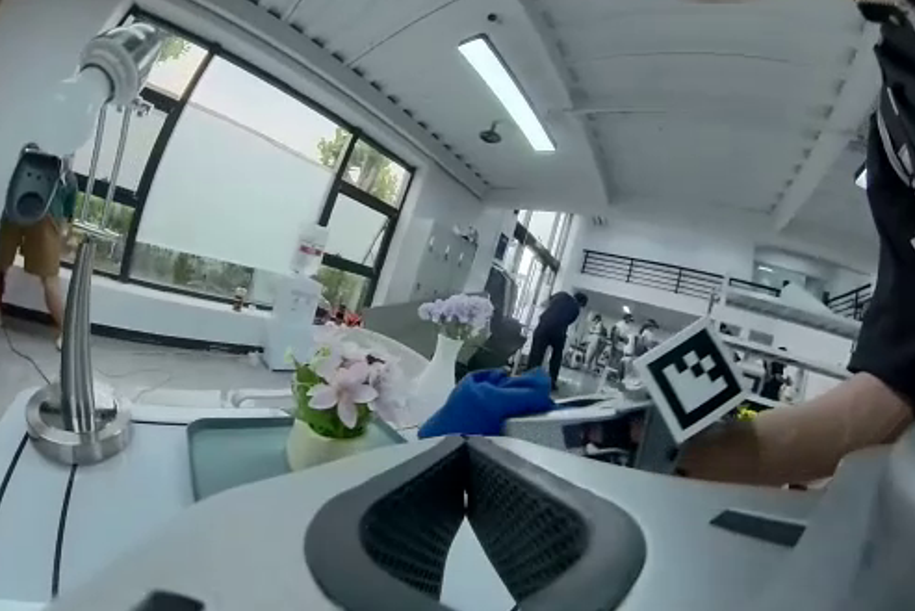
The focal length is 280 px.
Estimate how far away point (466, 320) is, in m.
0.59
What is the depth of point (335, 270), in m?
3.25
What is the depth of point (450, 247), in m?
3.43
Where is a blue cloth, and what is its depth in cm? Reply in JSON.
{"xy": [492, 396], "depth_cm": 24.4}
